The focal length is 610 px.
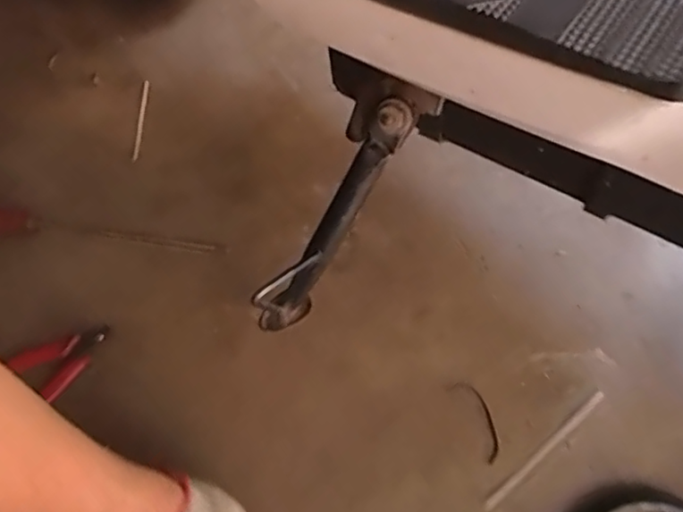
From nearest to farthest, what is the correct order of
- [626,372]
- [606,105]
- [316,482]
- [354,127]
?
[606,105]
[354,127]
[316,482]
[626,372]

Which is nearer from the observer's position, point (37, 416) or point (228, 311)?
point (37, 416)

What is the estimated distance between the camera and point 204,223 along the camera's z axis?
0.637m

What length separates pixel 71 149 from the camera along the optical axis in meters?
0.686

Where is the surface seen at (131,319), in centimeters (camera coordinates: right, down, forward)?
(-20.7, 6.3, 59.5)

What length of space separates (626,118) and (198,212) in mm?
451

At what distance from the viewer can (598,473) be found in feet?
1.784

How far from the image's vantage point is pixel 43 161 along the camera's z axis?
0.675 m

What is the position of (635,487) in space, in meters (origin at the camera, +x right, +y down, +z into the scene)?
(0.254, 0.200, 0.539)

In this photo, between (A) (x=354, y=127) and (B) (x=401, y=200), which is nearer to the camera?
(A) (x=354, y=127)

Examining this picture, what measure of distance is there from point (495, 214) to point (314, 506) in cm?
33.7

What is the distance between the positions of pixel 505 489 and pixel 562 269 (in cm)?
22.2

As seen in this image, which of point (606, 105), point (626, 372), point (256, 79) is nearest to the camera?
point (606, 105)

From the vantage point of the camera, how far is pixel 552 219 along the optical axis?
636mm

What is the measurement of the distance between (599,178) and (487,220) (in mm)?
220

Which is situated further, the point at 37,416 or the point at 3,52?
the point at 3,52

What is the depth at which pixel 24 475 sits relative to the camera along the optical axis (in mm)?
280

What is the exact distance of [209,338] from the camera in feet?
1.945

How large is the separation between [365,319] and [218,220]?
0.616 feet

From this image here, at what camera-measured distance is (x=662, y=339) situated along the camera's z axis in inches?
23.46

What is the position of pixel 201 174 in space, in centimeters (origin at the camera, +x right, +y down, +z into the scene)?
(-15.4, -9.0, 66.7)

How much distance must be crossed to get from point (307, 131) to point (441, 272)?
216 mm

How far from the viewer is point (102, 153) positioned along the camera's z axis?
689 mm
